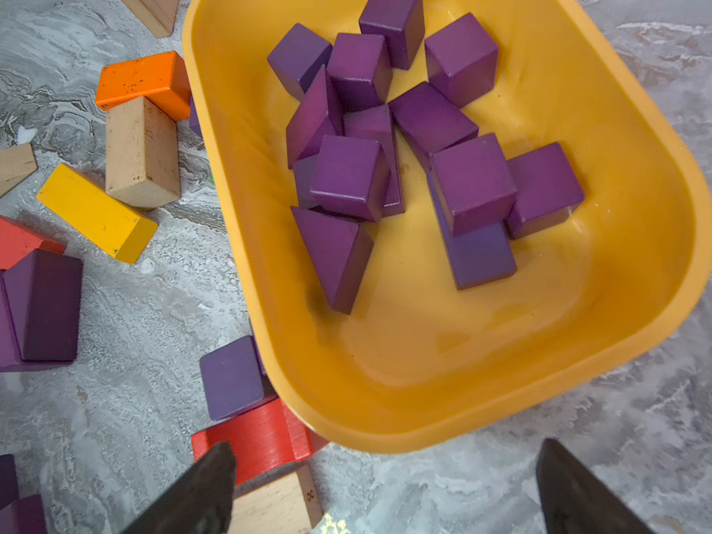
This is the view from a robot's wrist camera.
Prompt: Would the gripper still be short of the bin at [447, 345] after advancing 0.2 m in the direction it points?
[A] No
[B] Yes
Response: A

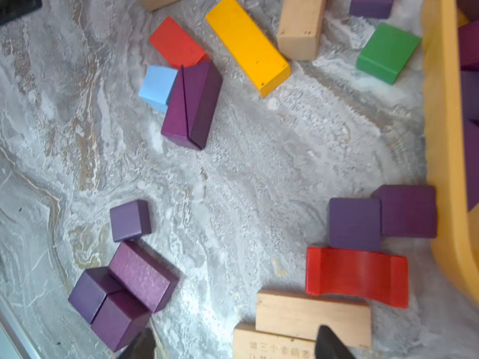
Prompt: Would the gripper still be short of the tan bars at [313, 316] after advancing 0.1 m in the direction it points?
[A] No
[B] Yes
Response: A

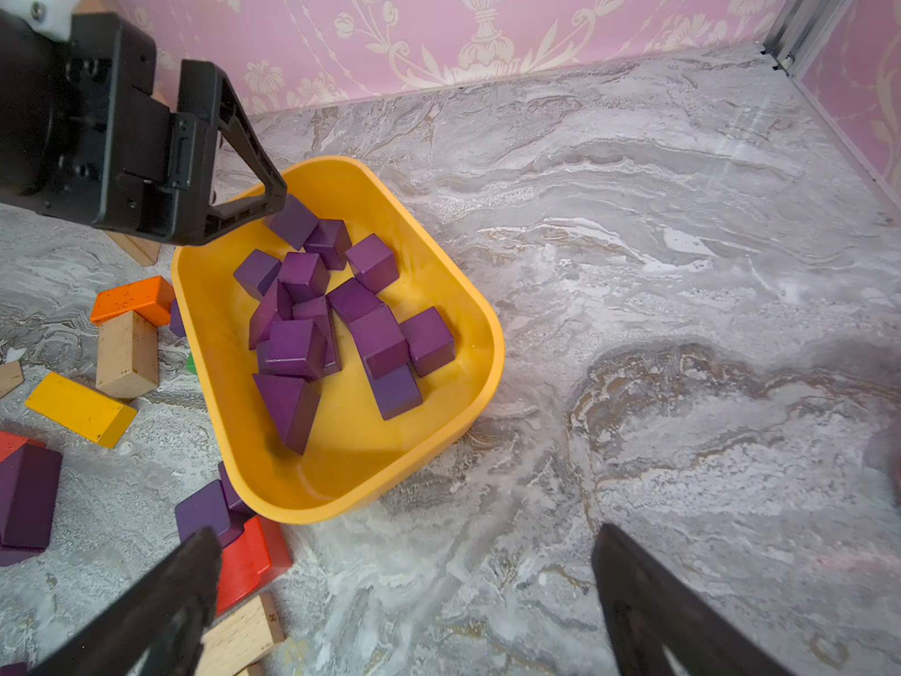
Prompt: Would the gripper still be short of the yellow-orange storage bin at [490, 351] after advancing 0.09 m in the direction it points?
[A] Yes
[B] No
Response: A

